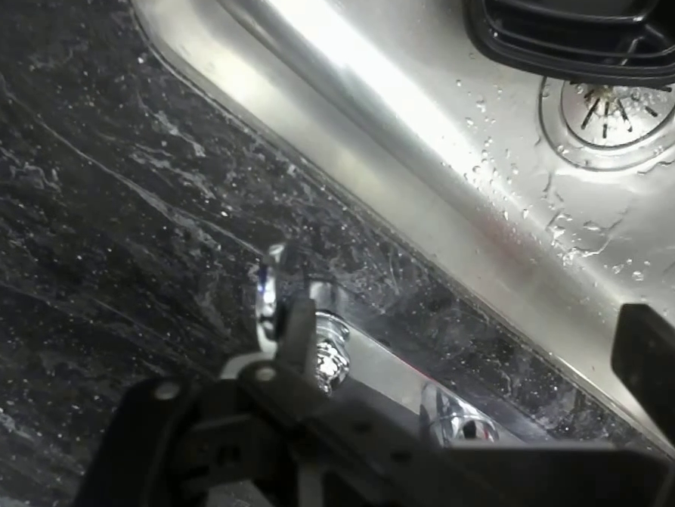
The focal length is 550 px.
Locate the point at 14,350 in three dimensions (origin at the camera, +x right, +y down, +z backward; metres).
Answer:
(-0.133, 0.040, -0.238)

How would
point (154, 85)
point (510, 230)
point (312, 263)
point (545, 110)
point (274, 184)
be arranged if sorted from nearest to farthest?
point (154, 85) → point (274, 184) → point (312, 263) → point (545, 110) → point (510, 230)

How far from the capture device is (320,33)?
0.317m

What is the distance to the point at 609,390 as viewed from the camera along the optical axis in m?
0.331

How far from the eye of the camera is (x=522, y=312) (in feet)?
1.036

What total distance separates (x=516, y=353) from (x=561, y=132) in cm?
16.9

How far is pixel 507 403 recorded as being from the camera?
12.12 inches

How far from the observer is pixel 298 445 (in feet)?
0.317

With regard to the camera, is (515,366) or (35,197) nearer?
(35,197)

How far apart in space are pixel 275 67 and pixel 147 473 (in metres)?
0.245

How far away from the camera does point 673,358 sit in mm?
127

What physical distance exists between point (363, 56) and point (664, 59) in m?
0.170

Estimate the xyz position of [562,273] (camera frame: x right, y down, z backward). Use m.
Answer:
(0.175, 0.016, -0.423)

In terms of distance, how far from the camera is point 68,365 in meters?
0.248

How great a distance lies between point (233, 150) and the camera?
0.229 metres

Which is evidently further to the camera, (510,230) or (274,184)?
(510,230)

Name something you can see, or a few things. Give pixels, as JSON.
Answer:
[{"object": "handle", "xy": [267, 299]}]

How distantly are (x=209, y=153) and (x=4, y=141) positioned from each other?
0.267ft
